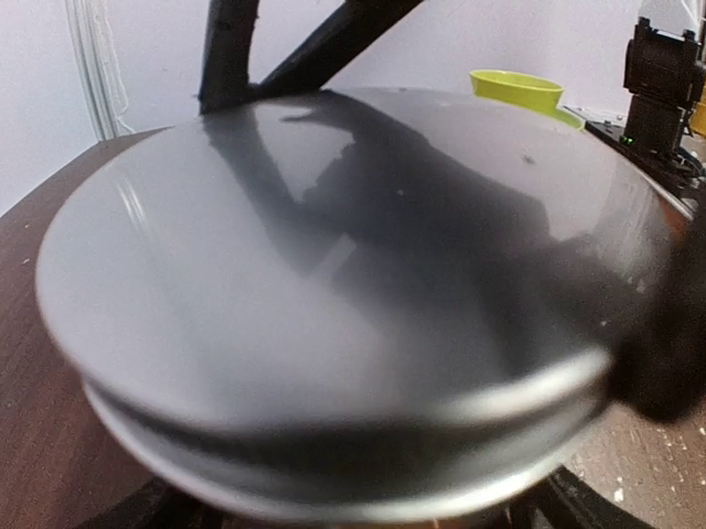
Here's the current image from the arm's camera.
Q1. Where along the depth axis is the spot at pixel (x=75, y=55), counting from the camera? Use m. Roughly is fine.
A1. ~0.40 m.

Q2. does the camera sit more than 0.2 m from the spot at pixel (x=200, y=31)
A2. Yes.

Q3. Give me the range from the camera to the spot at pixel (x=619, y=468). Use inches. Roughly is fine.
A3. ~4 in.

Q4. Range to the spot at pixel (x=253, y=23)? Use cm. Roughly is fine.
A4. ~7 cm.

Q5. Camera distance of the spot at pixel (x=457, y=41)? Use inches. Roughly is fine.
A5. ~18 in.

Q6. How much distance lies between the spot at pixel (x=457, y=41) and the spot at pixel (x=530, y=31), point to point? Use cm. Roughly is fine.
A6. ~12 cm.

